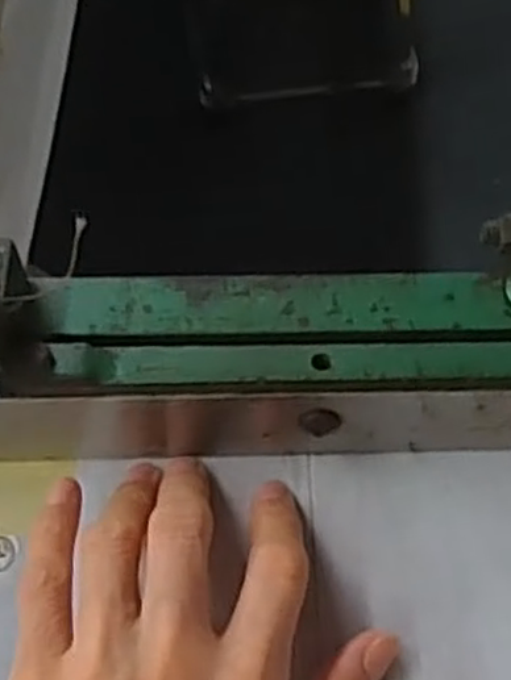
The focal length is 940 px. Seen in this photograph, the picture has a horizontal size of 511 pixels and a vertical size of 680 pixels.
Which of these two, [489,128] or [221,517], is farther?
[489,128]

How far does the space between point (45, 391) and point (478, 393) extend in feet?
0.450

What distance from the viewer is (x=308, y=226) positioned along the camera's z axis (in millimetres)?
1658

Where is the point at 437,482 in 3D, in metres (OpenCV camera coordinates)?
(0.062, 0.048, 0.316)

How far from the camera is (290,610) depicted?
26.4cm

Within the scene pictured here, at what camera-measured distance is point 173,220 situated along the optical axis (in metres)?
1.682

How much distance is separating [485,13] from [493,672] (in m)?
1.667

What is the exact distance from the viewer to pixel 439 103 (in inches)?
63.10

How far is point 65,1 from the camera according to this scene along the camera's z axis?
2.739ft

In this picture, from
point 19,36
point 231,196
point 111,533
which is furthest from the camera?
point 231,196

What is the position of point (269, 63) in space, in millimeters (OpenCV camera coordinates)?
(24, -451, 1546)

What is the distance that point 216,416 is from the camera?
325 millimetres

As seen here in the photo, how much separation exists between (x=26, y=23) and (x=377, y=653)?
0.586 m

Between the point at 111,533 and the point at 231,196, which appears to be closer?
the point at 111,533

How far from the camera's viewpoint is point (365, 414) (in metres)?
0.307

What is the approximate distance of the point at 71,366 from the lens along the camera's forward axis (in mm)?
297

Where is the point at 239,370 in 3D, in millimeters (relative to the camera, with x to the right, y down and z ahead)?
(-5, 10, 299)

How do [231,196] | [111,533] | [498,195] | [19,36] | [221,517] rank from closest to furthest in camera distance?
[111,533], [221,517], [19,36], [498,195], [231,196]

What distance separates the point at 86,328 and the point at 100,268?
138.8 cm

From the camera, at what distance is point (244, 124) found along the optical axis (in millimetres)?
1595

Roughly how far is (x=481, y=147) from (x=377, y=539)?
4.395 feet

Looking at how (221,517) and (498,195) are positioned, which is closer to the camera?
(221,517)

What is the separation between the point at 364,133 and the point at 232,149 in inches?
9.16
